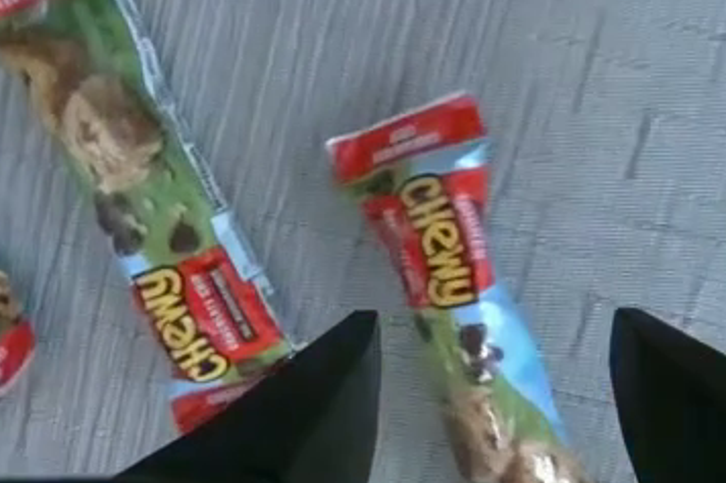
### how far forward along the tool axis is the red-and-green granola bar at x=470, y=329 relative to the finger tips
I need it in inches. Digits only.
2.0

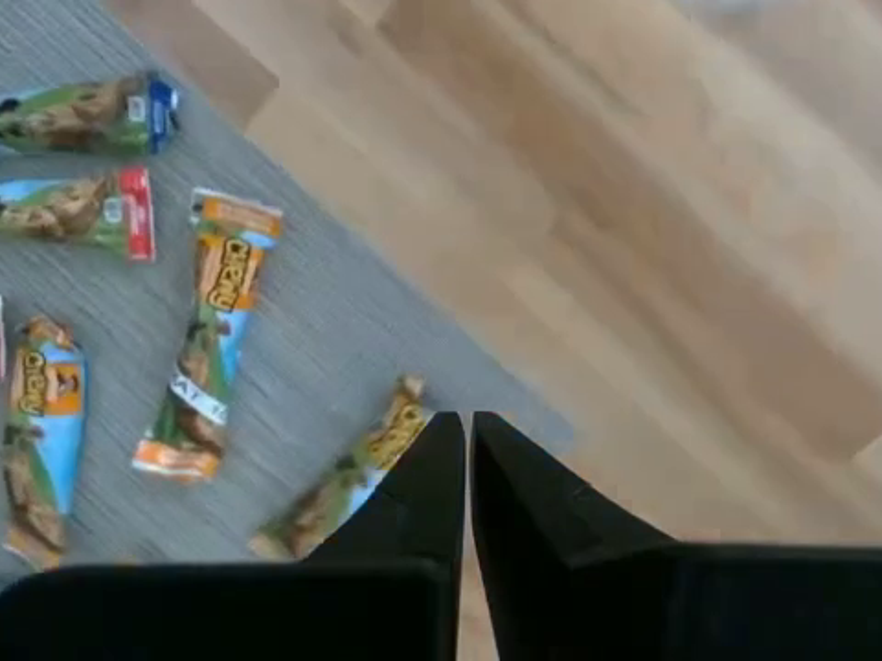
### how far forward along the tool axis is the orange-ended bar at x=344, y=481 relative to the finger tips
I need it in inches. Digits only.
5.7

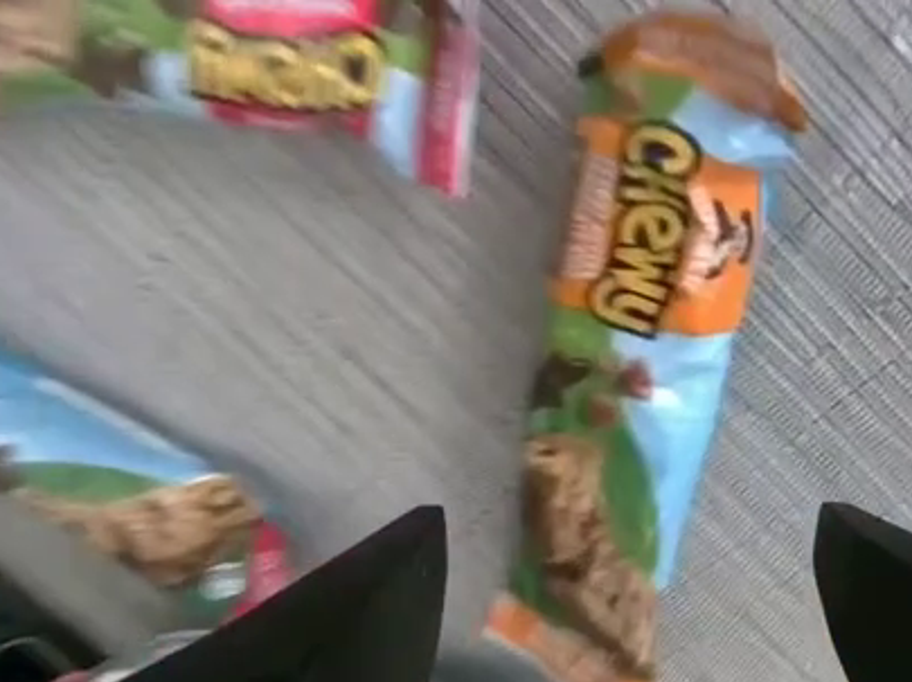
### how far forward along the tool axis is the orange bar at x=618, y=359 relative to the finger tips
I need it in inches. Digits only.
1.1

